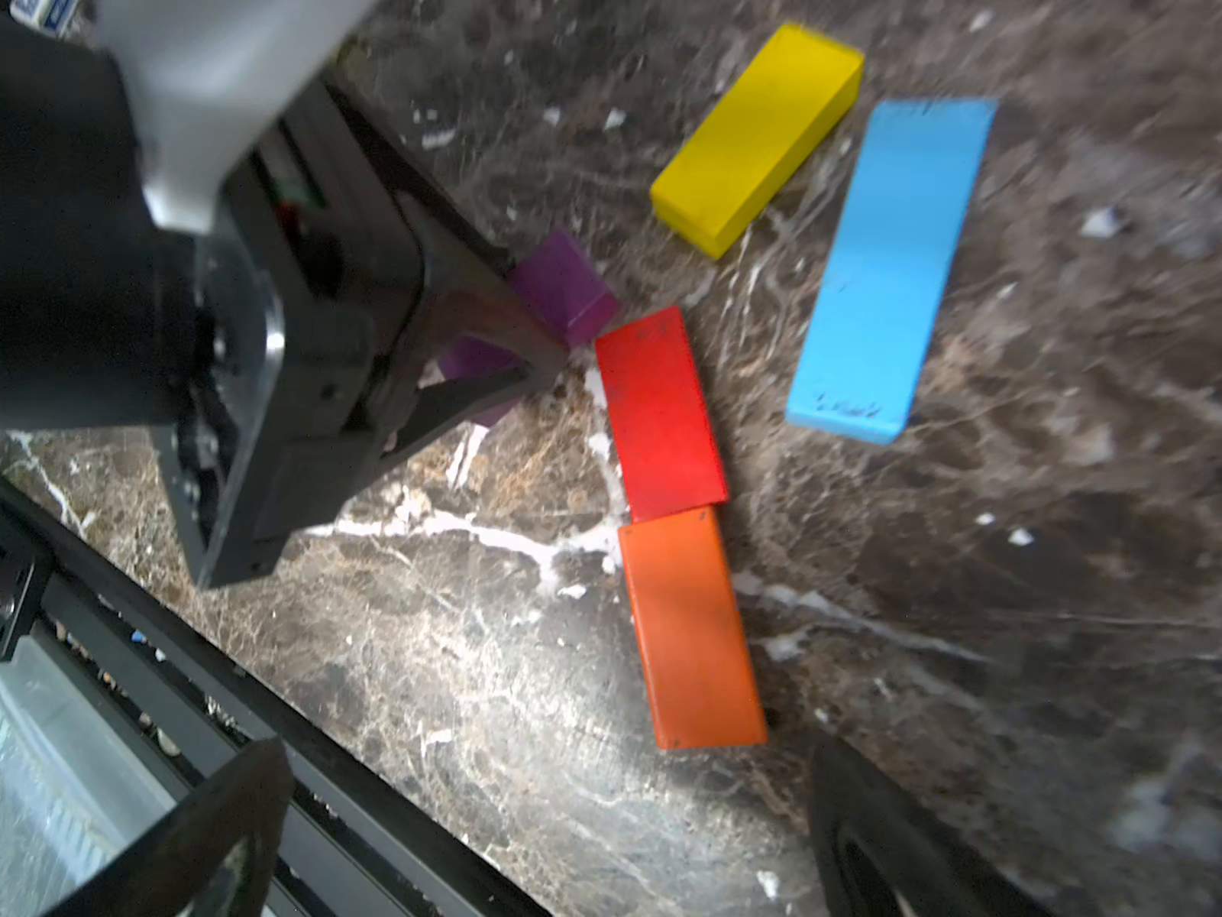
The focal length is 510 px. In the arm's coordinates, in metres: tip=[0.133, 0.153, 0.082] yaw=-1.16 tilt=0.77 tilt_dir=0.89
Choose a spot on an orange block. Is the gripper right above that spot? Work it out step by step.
Orange block: pixel (691, 626)
Spot straight below the gripper: (639, 690)
Gap right in the image ≈ 0.019 m
Gap up in the image ≈ 0.020 m
Image right, in the arm's axes = (cos(yaw), sin(yaw)) = (cos(-1.16), sin(-1.16)) = (0.399, -0.917)
Image up, in the arm's axes = (-sin(yaw), cos(yaw)) = (0.917, 0.399)
Move = gap right × image right + gap up × image up = 0.019 × (0.399, -0.917) + 0.020 × (0.917, 0.399) = (0.026, -0.009) m
Goal = tip + move = (0.133, 0.153) + (0.026, -0.009) = (0.159, 0.144) m
Distance to move = √(0.026² + (-0.009)²) = 0.028 m
Lined up (within 0.02 m)? 0.028 ≥ 0.02, so no
